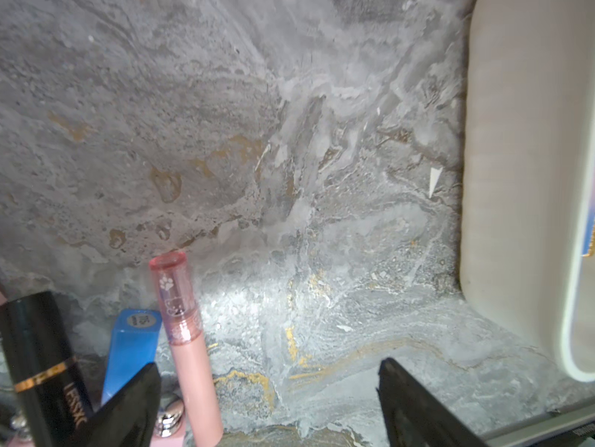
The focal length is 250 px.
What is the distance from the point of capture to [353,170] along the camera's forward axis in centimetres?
15.3

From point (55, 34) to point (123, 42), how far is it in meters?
0.02

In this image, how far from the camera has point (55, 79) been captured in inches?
3.58

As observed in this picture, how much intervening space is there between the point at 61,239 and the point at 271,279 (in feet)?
0.33

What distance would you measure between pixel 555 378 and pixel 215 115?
1.338 feet

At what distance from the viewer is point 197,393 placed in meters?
0.12

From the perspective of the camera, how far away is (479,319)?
0.22 metres

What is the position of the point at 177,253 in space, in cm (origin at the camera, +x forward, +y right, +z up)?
(11.7, -6.0, -1.4)

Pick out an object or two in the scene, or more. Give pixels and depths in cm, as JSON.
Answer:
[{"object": "pink tube", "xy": [186, 348], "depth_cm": 11.5}]

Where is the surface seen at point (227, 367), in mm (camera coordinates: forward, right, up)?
(141, -41, -78)

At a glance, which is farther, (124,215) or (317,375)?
(317,375)

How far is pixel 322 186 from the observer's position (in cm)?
14.6

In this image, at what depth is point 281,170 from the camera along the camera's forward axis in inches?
5.31

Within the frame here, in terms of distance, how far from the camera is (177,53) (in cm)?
10.7

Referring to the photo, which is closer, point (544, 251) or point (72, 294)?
point (72, 294)

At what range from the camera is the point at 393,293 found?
0.18m

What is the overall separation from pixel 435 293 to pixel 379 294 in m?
0.05
